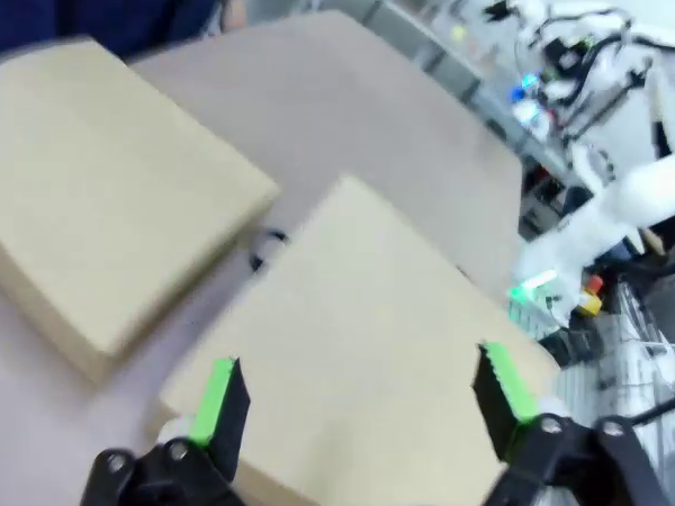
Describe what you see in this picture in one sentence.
Two flat tan box-like objects lie on a pale table in front of a gripper with green-lined fingers, with white robotic equipment and clutter in the background.

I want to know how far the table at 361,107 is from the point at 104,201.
48.9 cm

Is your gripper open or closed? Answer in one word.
Open

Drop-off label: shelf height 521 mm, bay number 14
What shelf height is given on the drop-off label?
The shelf height on the label is 521 mm.

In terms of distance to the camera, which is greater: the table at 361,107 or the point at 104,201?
the table

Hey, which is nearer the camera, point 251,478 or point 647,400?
point 251,478

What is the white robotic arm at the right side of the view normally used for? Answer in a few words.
Moving and handling objects

